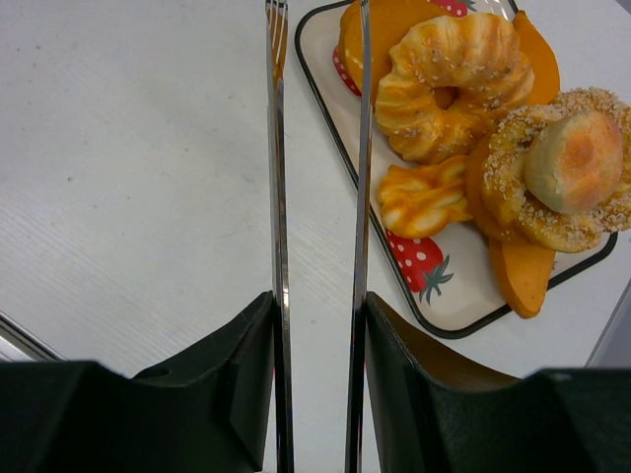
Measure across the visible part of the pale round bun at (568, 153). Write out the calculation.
Physical span ≈ 5.8 cm
Edge pixels: (544, 129), (609, 194)
Span in pixels = √((609 − 544)² + (194 − 129)²) = 92 px
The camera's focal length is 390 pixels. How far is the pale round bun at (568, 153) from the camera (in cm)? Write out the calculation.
Depth = focal length × physical span ÷ span in pixels = 390 × 5.8 ÷ 92 = 24.6 cm
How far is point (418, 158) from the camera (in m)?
0.366
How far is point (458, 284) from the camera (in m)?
0.389
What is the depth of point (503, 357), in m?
0.393
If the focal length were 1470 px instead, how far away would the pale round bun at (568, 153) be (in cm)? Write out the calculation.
Depth = focal length × physical span ÷ span in pixels = 1470 × 5.8 ÷ 92 = 92.7 cm
